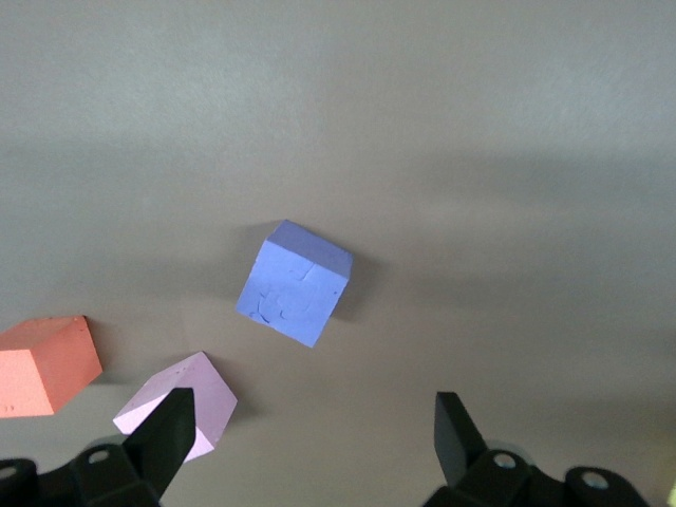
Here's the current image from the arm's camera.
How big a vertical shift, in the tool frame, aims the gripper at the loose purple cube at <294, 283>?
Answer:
Up 3.5 centimetres.
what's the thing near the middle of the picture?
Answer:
It's a blue block with some marks on its surface.
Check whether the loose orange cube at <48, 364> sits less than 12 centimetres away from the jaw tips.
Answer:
No.
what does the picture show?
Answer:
It's a view from a gripper camera of a few colored blocks scattered on a smooth greyish surface, with two black gripper fingers at the bottom.
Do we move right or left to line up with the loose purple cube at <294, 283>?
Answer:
Left.
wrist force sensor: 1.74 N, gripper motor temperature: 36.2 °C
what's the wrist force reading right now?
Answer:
1.74 N
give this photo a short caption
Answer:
Three colored blocks on a plain grey surface, seen past a robot's black gripper fingers.
